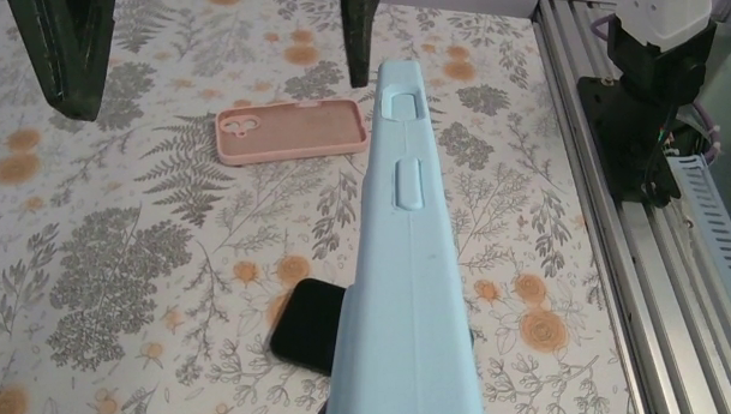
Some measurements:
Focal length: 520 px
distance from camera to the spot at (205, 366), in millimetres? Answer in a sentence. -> The depth is 381 millimeters.
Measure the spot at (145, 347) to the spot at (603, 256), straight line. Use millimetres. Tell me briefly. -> Just about 397 millimeters.
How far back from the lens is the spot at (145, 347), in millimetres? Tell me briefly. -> 390 millimeters from the camera.
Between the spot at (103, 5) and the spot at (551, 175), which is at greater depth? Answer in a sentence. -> The spot at (551, 175) is deeper.
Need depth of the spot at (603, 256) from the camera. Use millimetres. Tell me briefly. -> Depth: 470 millimeters.
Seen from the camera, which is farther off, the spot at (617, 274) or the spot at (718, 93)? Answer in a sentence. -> The spot at (718, 93) sits farther back.
